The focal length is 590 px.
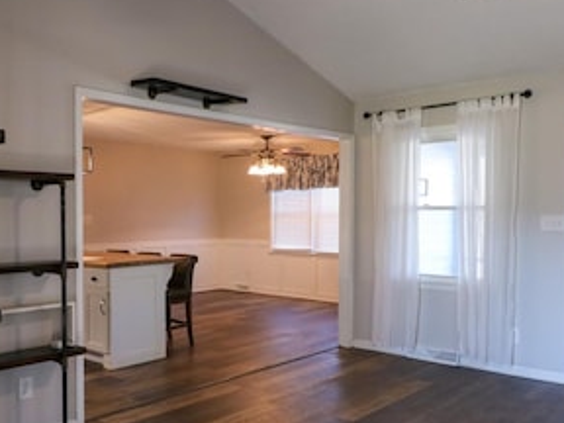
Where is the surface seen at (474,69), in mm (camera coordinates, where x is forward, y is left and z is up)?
(5288, -1548, 1172)

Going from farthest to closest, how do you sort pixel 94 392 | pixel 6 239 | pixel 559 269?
pixel 559 269, pixel 94 392, pixel 6 239

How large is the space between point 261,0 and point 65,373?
3.08m

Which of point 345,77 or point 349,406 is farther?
point 345,77

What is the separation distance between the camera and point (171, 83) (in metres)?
3.94

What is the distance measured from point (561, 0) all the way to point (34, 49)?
135 inches

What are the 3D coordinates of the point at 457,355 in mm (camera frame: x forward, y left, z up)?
(5497, -1496, -1278)

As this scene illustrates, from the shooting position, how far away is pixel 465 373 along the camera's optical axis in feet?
17.2

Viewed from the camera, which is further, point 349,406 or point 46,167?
point 349,406

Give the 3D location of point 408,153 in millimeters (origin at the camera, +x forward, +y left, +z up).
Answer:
(5700, -1108, 522)

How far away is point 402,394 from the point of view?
4573mm

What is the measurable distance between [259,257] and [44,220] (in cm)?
690

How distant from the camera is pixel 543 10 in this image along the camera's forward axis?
14.6ft

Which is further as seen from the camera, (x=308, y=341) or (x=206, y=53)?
(x=308, y=341)

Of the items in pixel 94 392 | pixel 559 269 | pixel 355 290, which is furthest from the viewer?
pixel 355 290

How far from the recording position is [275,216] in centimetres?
994

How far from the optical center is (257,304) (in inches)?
345

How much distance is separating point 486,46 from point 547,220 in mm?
1473

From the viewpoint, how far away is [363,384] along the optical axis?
4774 millimetres

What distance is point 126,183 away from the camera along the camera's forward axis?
8.94m

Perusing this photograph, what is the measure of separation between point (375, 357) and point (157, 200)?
16.3 feet

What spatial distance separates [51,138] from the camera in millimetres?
3313

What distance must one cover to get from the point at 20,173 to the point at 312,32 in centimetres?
290
